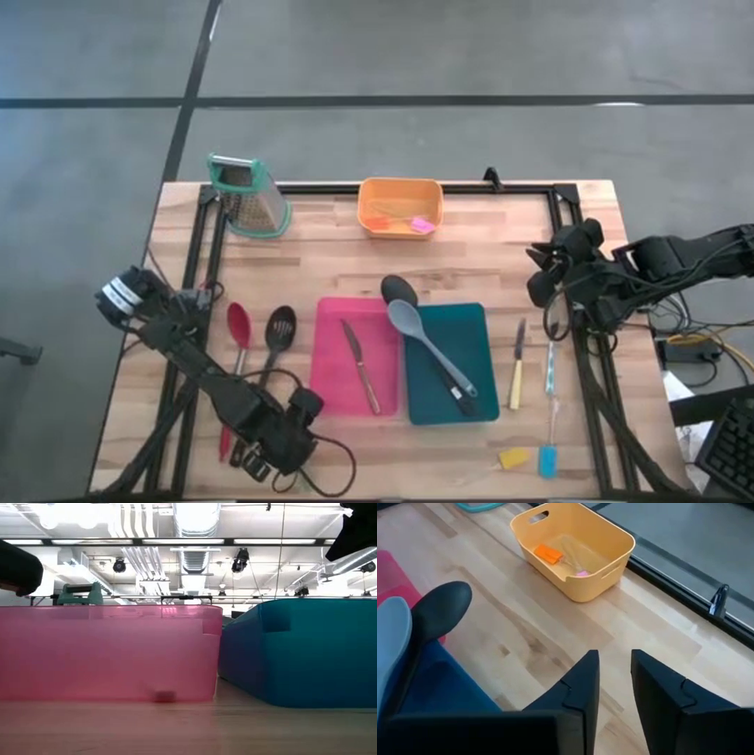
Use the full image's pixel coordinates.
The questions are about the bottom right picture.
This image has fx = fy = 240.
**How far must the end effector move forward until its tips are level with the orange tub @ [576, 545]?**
Approximately 0.432 m.

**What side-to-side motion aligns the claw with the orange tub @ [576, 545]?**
0.054 m to the left.

